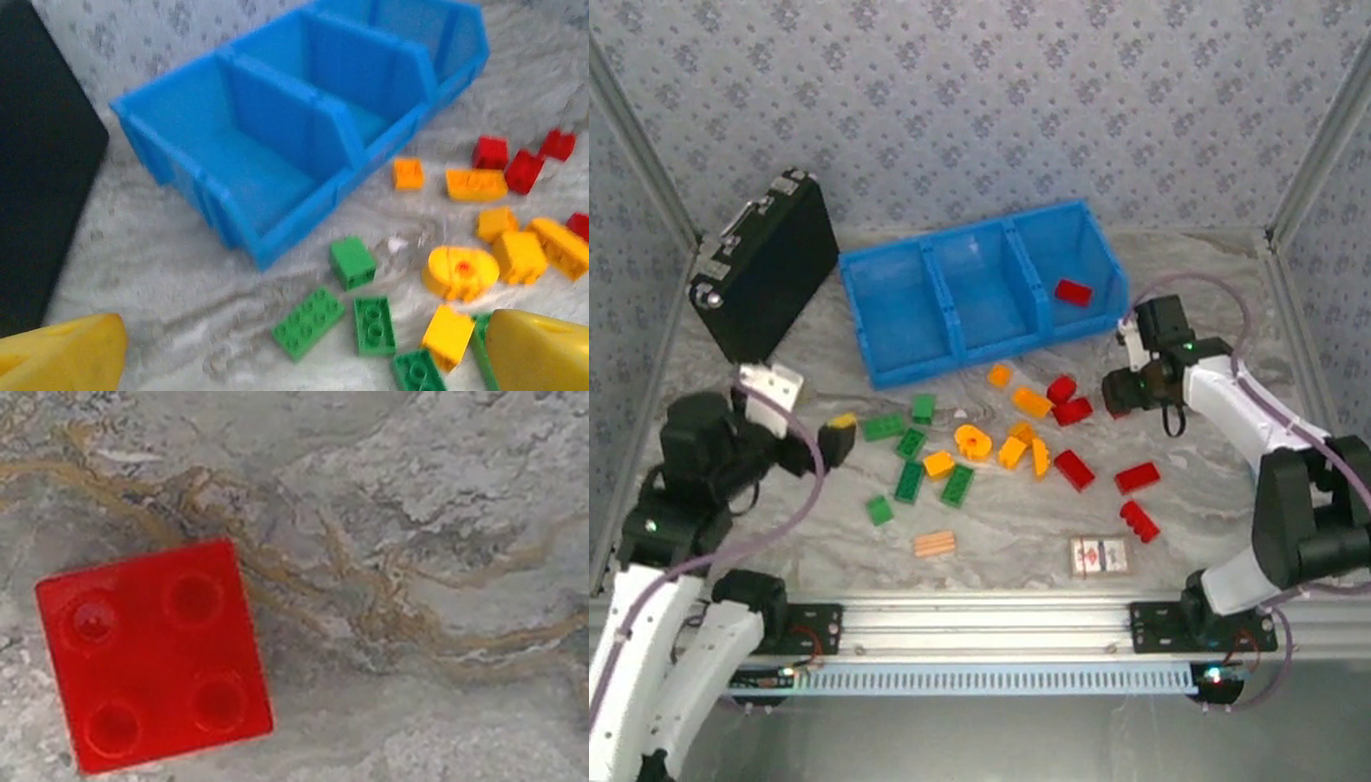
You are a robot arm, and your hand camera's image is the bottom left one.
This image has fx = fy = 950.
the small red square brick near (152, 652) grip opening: 3.1 centimetres
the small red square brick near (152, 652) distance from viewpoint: 14.6 centimetres
